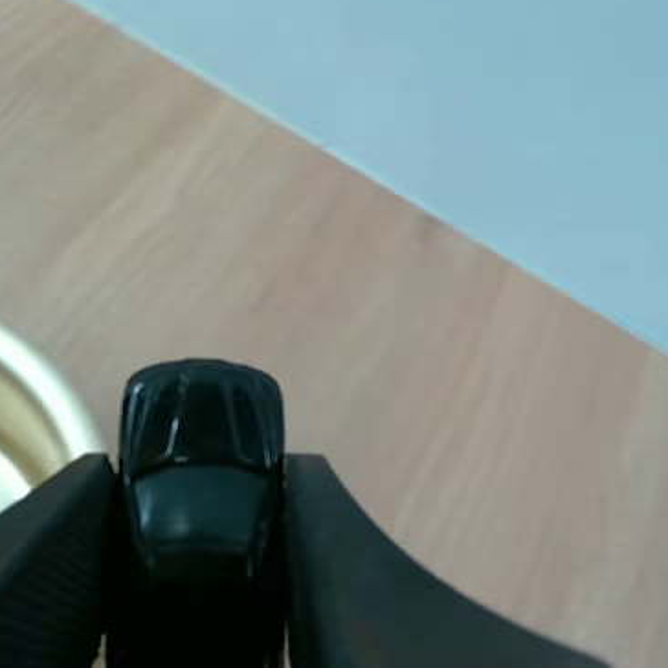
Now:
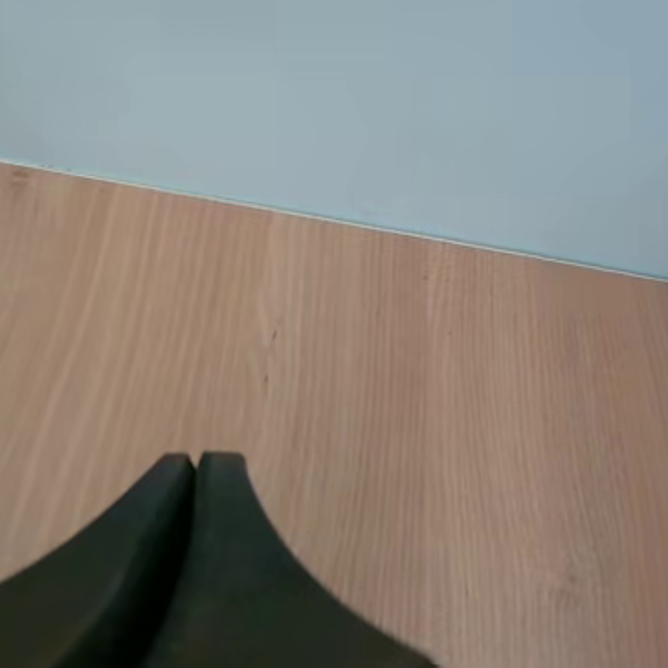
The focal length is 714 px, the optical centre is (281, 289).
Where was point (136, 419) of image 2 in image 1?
[501, 503]
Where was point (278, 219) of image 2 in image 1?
[655, 354]
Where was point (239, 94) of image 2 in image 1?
out of view
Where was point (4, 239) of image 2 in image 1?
[410, 281]
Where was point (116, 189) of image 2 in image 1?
[513, 270]
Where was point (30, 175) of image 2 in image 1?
[439, 227]
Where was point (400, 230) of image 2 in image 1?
out of view
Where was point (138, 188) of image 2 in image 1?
[533, 275]
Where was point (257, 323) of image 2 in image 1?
[622, 453]
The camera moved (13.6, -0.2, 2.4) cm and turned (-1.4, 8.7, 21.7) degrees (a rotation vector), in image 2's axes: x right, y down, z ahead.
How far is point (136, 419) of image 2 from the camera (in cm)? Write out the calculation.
Same point in image 1: (501, 503)
Lens distortion: small
Corrected for the turn = (501, 503) rotated by (1.4, -8.7, -21.7) degrees = (445, 404)
Shift in x = 445 - 136 = 309 px
Pixels from centre = 445 - 281 = 164 px
Depth = (focal length * move right - pixels from centre * move ahead) / shift = (714 * 13.6 - 164 * 2.4) / 309 = (9710.4 - 393.6) / 309 = 9316.8 / 309 = 30.2 cm
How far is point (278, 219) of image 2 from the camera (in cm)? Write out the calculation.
Same point in image 1: (655, 354)
Lens distortion: small
Corrected for the turn = (655, 354) rotated by (1.4, -8.7, -21.7) degrees = (523, 219)
Shift in x = 523 - 278 = 245 px
Pixels from centre = 523 - 281 = 242 px
Depth = (focal length * move right - pixels from centre * move ahead) / shift = (714 * 13.6 - 242 * 2.4) / 245 = (9710.4 - 580.8) / 245 = 9129.6 / 245 = 37.3 cm
